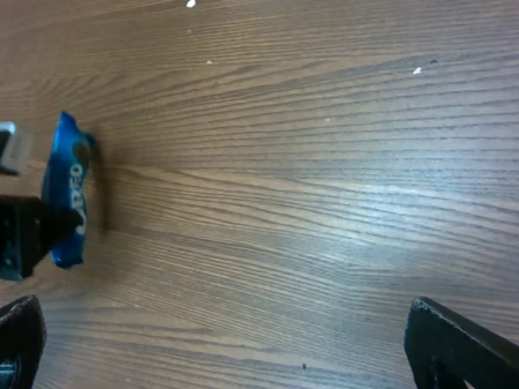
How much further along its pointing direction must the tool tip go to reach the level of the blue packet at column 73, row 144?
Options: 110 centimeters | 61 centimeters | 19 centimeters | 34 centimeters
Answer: 34 centimeters
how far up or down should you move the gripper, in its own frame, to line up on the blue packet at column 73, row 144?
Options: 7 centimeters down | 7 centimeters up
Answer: 7 centimeters down
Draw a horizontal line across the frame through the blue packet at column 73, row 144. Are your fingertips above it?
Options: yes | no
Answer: no
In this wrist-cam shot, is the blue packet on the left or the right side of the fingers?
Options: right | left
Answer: left
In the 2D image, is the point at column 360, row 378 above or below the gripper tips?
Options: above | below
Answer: below
